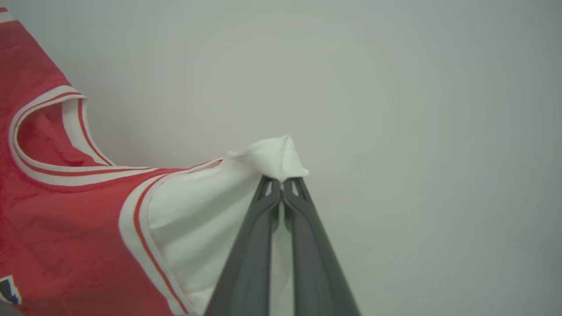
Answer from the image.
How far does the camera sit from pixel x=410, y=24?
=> 246 mm
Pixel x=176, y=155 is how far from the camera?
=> 325 mm
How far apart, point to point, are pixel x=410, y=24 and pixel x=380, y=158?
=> 165 mm
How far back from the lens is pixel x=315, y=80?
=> 275 mm
